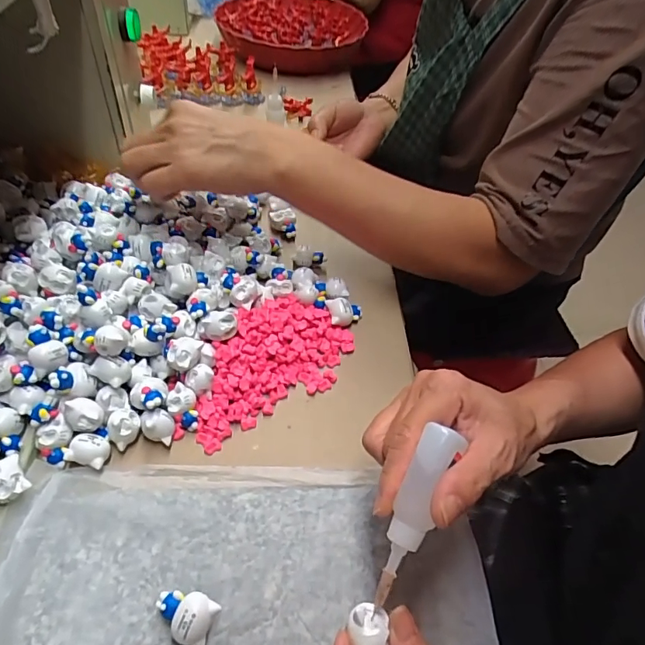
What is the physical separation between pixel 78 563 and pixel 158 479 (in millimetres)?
67

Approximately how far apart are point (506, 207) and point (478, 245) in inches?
1.42

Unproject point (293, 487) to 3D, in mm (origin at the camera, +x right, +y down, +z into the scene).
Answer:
(-21, 117, 326)

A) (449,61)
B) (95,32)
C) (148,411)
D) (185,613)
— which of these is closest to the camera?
(185,613)

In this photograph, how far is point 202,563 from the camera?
0.959 feet

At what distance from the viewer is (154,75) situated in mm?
627

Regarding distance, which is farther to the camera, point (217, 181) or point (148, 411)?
point (217, 181)

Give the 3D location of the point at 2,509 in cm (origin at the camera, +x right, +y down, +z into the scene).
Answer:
(-20.1, 11.8, 28.9)

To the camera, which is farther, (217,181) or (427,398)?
(217,181)

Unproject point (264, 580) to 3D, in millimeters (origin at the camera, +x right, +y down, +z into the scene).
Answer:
(-36, 161, 289)

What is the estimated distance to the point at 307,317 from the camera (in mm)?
402

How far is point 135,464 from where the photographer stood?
0.326 m

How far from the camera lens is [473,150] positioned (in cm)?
47.4

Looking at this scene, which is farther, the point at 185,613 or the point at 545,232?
the point at 545,232

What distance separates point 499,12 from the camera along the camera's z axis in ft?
1.339

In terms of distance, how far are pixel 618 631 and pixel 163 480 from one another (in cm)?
29.1

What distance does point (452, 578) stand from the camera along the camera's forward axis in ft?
0.973

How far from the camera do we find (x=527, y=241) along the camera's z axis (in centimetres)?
37.9

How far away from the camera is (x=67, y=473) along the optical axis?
31.1 cm

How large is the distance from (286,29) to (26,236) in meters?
0.559

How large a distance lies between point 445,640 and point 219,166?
0.361 metres

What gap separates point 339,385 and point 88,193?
301 mm

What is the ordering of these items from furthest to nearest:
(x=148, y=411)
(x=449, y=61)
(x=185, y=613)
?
(x=449, y=61) → (x=148, y=411) → (x=185, y=613)
